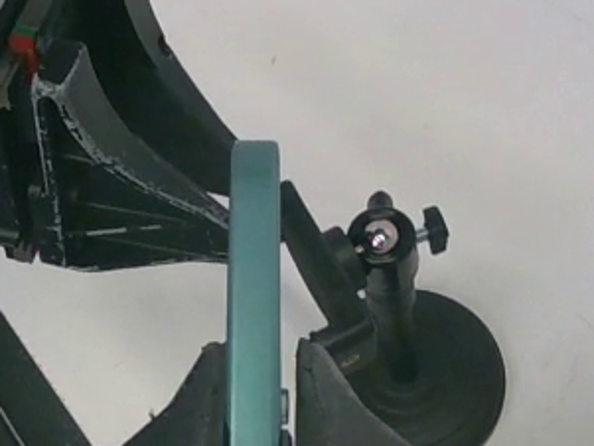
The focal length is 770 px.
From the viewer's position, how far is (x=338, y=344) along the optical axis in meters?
0.269

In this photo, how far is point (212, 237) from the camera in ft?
0.981

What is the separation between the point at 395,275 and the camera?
0.989 feet

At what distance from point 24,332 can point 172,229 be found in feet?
0.872

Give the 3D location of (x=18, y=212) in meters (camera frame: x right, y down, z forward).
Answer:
(-0.099, -0.004, 0.271)

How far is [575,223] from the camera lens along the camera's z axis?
18.93 inches

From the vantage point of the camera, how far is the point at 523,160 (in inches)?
20.12

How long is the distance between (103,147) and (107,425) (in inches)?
10.65

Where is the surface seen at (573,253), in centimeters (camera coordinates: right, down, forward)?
(16.7, 1.9, 47.1)

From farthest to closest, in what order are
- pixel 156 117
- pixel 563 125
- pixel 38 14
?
pixel 563 125, pixel 156 117, pixel 38 14

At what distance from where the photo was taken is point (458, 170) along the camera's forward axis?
51.6 centimetres

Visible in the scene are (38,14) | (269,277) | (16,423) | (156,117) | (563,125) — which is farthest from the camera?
(563,125)

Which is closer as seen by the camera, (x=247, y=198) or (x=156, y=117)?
(x=247, y=198)

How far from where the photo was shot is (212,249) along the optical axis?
0.997ft

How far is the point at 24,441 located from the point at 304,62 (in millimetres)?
334

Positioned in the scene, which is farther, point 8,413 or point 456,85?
point 456,85

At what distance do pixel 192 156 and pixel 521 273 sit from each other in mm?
247

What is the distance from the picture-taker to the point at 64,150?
251mm

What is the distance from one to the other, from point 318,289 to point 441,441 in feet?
0.591

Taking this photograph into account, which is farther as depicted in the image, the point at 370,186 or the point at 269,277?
the point at 370,186

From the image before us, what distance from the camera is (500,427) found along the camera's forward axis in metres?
0.424

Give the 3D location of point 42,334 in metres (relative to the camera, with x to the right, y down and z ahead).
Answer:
(-0.171, 0.075, 0.507)

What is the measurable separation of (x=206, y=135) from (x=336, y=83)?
28.6 centimetres
